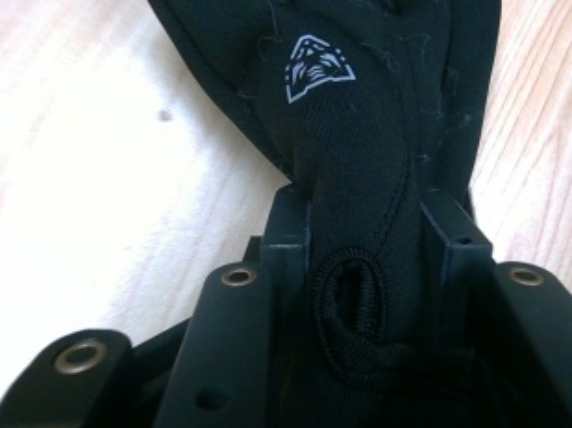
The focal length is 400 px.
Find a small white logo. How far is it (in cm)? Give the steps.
Pixel: (315, 67)
Edges: (286, 73), (341, 52)
Apparent size = sqrt((341 - 286)^2 + (73 - 52)^2) = 59 px
Real size ≈ 1.4 cm
Distance = focal length * real size / apparent size = 400 * 1.4 / 59 = 9.5 cm
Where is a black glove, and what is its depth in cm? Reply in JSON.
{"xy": [347, 80], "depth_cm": 9.1}
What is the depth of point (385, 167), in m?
0.088
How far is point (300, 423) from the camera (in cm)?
8.0
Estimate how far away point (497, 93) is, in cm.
14.1
